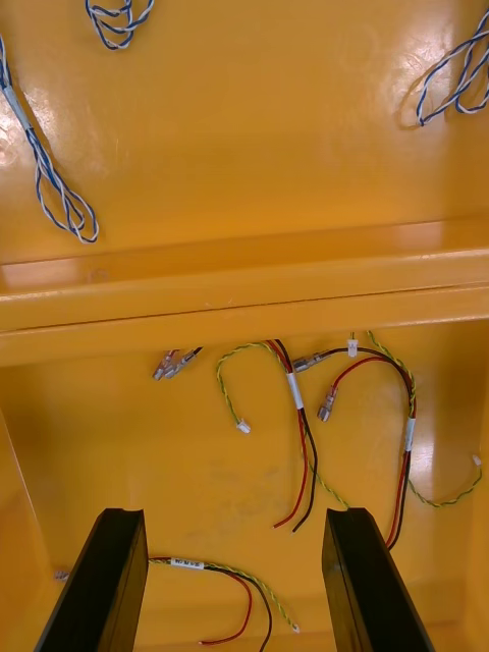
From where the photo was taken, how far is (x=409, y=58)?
0.621 ft

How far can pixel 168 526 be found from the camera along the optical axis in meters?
0.27

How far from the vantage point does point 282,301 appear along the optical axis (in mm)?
161

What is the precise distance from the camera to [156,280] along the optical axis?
0.518ft

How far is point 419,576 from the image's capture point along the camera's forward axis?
29.3 centimetres

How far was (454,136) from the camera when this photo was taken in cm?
20.1

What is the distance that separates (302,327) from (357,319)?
0.074 feet

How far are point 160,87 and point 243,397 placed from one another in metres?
0.17

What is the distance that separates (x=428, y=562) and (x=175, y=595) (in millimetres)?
187

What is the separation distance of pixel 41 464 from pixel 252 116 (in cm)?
24.1

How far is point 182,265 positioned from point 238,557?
0.22m

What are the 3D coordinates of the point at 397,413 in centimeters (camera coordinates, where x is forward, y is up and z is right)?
(25.0, -5.4, 10.1)

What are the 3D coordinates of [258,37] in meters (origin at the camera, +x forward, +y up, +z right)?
(0.185, 0.134, 0.010)

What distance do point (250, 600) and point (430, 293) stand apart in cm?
26.5

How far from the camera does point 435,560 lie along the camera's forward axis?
28.9 cm

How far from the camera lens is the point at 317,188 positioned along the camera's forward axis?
0.21m

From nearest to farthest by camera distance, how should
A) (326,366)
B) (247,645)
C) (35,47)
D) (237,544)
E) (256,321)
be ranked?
(256,321), (35,47), (326,366), (237,544), (247,645)

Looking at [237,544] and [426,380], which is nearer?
[426,380]

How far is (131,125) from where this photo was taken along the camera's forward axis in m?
0.20

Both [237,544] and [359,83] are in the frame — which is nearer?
[359,83]

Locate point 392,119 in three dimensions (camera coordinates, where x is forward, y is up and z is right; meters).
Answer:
(0.198, 0.102, 0.078)

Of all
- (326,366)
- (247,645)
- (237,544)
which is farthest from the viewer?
(247,645)
